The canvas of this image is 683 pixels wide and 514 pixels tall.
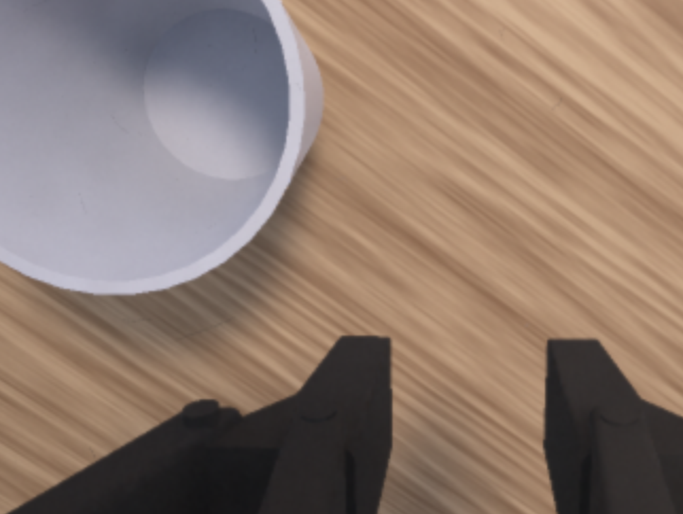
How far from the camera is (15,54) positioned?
164mm

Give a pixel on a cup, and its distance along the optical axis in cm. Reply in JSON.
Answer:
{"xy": [98, 81], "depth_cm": 19.0}

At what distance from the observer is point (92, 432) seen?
0.815 ft

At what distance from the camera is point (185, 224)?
0.571ft

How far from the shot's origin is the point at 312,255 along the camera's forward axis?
0.707 ft

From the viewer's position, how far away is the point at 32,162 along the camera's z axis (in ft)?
0.551

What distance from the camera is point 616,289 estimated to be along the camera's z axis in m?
0.198
